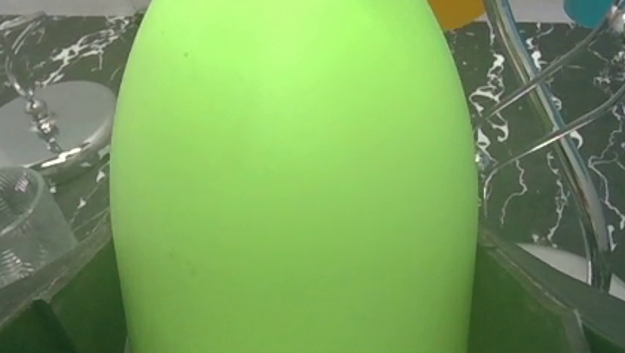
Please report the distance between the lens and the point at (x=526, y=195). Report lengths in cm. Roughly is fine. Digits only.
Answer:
46
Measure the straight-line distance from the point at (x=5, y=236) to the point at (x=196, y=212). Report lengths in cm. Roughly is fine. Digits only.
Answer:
28
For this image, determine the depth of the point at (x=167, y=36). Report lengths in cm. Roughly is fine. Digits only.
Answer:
10
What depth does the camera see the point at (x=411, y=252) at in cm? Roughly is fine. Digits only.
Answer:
10
